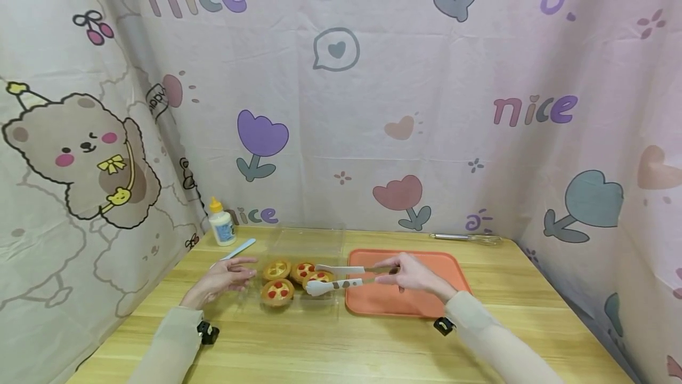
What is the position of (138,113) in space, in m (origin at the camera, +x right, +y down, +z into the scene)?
(-0.458, -0.188, 0.541)

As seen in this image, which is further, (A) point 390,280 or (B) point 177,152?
(B) point 177,152

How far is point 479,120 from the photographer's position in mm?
649

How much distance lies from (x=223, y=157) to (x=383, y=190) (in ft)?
1.56

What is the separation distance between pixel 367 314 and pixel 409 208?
1.214ft

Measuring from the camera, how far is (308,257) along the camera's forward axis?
26.72 inches

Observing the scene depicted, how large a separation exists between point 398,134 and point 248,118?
1.299 feet

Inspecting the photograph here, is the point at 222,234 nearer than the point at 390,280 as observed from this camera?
No

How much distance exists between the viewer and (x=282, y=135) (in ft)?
2.17

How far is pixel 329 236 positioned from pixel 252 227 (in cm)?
27.0

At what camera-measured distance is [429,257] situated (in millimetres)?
700

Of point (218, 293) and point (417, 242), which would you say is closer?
point (218, 293)

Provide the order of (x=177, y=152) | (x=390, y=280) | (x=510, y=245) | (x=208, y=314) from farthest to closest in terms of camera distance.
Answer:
(x=510, y=245)
(x=177, y=152)
(x=208, y=314)
(x=390, y=280)

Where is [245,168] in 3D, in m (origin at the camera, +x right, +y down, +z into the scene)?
(-0.301, -0.073, 0.725)

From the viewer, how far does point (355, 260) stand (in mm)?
685

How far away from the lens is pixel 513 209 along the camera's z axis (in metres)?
0.76

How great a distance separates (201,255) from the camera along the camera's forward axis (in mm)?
706

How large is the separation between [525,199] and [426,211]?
286 mm

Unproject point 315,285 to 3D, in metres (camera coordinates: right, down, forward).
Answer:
(-0.068, 0.222, 0.521)

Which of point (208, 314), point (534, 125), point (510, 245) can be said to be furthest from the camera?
point (510, 245)

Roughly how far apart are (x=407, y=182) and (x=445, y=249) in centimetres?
25.0

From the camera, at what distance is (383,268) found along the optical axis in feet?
1.80

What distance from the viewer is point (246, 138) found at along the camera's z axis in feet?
2.22
